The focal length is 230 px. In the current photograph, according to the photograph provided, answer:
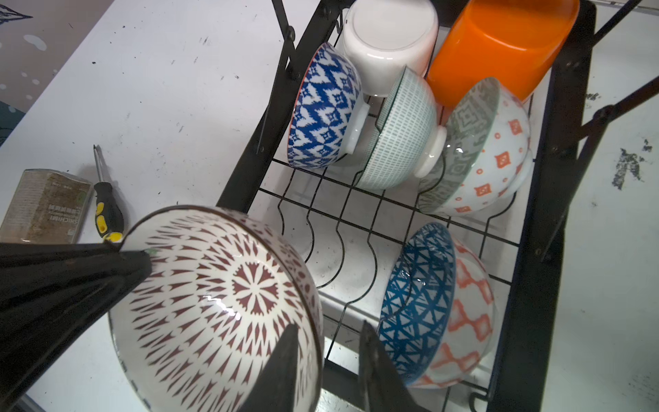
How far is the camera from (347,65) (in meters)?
0.203

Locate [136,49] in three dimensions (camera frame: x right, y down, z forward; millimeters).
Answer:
(-326, -244, 393)

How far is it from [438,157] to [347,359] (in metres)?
0.207

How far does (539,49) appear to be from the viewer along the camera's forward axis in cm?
19.1

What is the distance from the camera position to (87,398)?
0.833ft

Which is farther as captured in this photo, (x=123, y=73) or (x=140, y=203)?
(x=123, y=73)

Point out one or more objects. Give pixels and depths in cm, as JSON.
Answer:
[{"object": "teal bowl", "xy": [417, 299], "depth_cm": 22.5}]

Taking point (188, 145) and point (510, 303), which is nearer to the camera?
point (510, 303)

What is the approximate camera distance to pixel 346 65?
20.0 cm

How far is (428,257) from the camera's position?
8.69 inches

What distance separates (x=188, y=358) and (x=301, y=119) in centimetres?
17.1

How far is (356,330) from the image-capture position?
0.240 m

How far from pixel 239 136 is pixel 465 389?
0.372m

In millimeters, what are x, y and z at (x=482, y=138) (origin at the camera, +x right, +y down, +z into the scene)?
(106, -42, 160)

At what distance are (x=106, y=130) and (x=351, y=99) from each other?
0.392 meters

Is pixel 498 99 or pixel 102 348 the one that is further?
pixel 102 348

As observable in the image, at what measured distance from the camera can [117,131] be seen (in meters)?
0.351

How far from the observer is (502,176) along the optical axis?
0.164 meters
